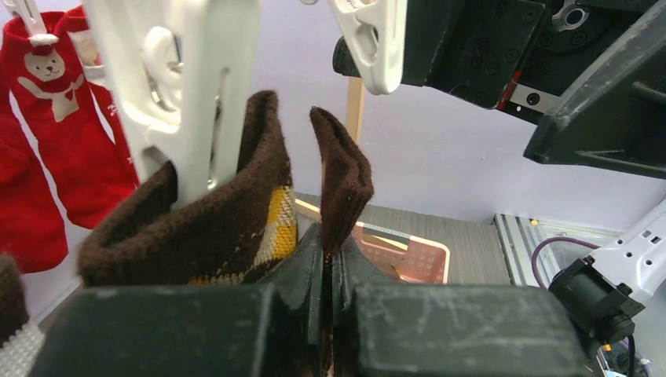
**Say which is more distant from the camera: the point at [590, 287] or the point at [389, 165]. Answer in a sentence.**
The point at [389, 165] is deeper.

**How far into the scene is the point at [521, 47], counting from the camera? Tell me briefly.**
Roughly 15.9 cm.

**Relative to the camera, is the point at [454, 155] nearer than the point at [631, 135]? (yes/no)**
No.

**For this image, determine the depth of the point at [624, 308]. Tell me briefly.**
39.2 cm.

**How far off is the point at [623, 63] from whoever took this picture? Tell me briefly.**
About 9.1 cm from the camera.

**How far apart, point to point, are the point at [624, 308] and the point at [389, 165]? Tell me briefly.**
Straight line: 45.9 cm.

